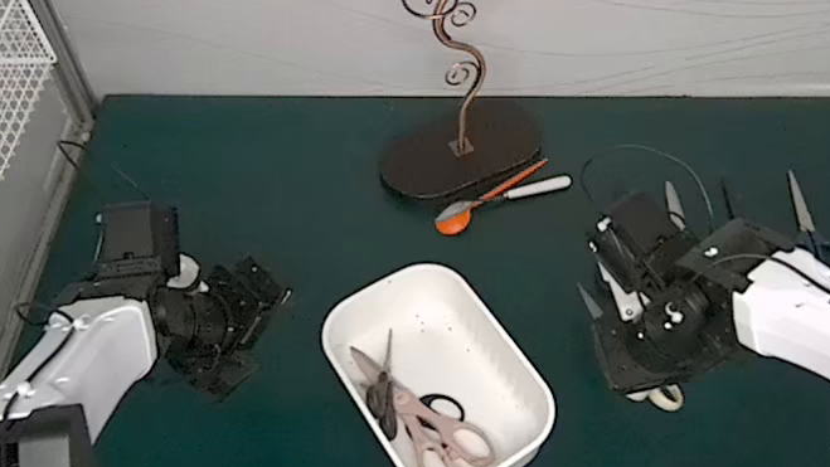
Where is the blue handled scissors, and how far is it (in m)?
(805, 219), 1.115 m
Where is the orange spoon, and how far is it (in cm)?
(452, 219), 110.8 cm
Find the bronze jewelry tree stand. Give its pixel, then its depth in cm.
(474, 151), 116.5 cm
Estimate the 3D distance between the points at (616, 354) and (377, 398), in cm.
26.3
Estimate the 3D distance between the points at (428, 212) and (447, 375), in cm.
22.3
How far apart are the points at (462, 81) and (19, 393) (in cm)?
64.9
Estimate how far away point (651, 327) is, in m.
0.727
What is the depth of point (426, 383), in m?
0.976
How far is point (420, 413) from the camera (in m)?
0.939
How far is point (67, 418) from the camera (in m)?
0.477
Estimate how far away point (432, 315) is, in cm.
102.5
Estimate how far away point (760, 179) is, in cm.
116.2
